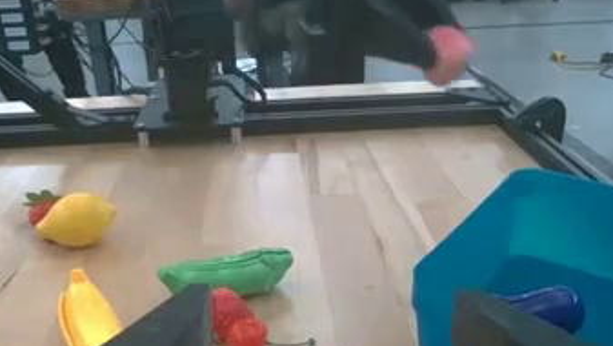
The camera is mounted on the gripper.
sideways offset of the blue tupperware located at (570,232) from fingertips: 20.3 cm to the right
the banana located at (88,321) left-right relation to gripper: Left
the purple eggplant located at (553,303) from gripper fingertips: 29.0 cm
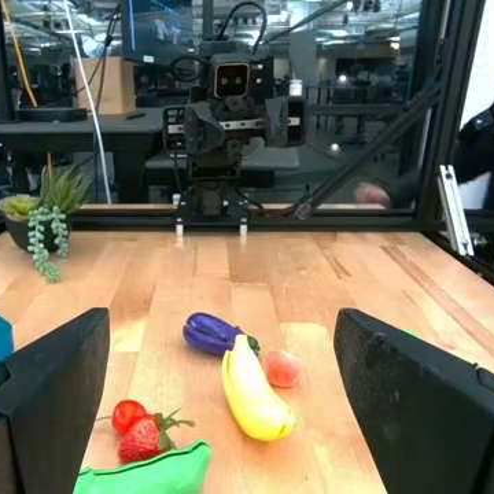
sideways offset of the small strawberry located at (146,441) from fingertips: 3.6 cm to the left
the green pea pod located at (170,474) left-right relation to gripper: Left
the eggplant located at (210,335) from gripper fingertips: 30.0 cm
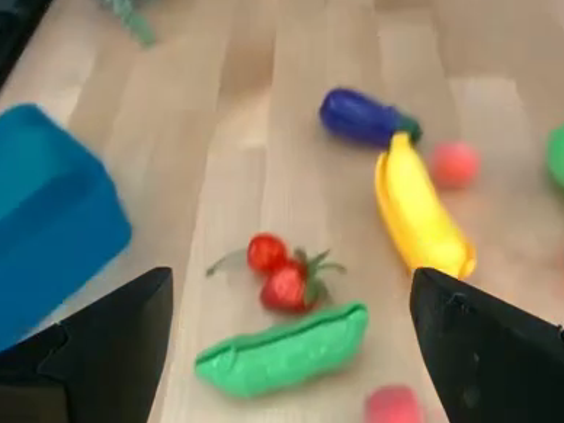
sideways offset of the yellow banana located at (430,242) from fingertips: 8.3 cm to the right
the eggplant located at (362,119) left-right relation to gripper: Right
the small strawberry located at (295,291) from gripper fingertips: 15.0 cm
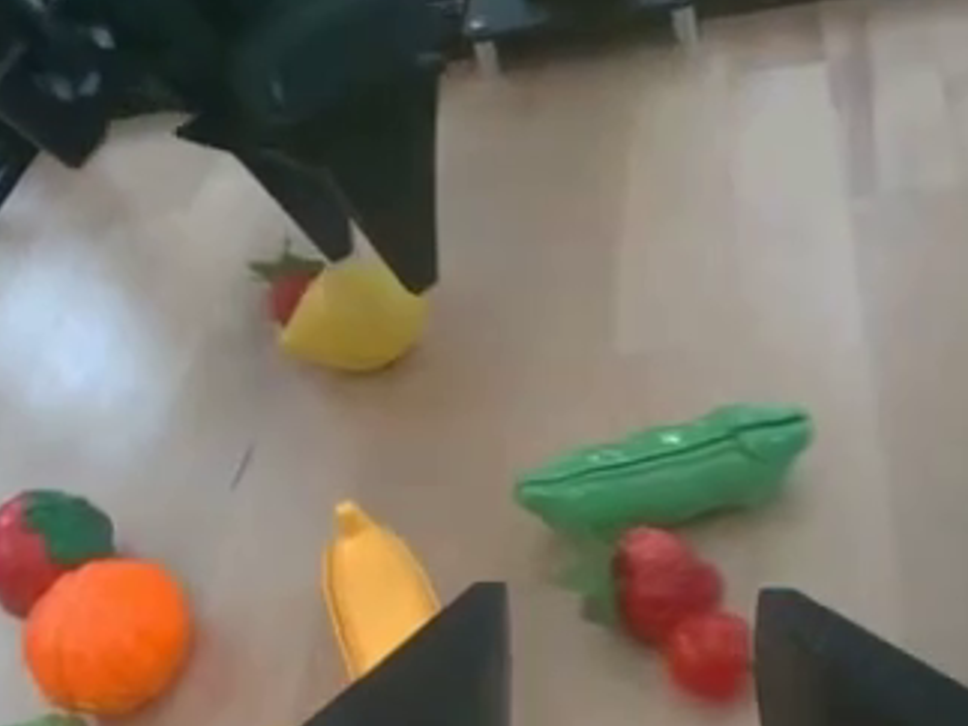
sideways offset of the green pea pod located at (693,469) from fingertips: 3.6 cm to the right
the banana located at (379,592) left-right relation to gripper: Left
